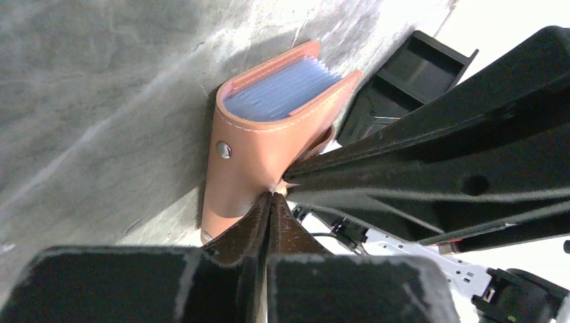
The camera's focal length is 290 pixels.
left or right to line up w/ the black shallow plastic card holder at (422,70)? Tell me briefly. Right.
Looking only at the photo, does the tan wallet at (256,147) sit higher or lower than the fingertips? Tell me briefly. The tan wallet at (256,147) is higher in the photo.
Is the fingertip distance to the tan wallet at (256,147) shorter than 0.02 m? No
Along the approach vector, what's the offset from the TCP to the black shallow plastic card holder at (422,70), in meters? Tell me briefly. About 0.220 m.
